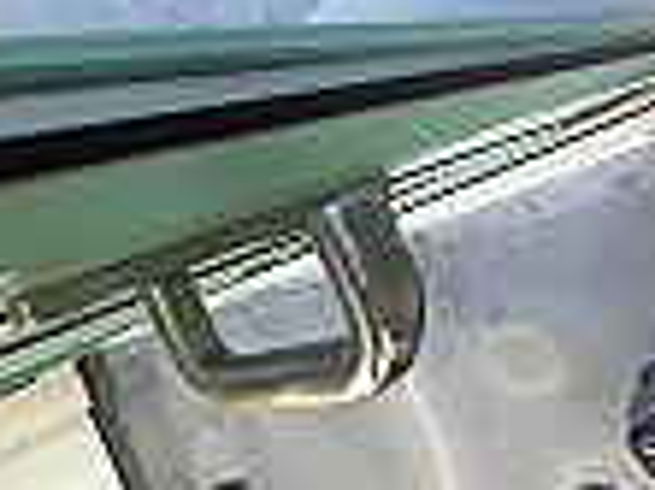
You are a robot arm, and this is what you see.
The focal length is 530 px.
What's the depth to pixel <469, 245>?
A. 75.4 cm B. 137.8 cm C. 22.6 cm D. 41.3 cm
B
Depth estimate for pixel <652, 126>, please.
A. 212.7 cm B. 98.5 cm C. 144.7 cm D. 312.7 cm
B
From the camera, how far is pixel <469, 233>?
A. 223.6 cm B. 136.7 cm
B
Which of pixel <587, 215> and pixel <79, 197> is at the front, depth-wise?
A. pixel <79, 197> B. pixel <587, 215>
A
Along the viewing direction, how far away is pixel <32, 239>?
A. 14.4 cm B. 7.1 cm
A
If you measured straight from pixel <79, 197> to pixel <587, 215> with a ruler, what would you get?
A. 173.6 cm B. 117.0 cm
B
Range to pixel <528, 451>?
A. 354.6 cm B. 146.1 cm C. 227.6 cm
B
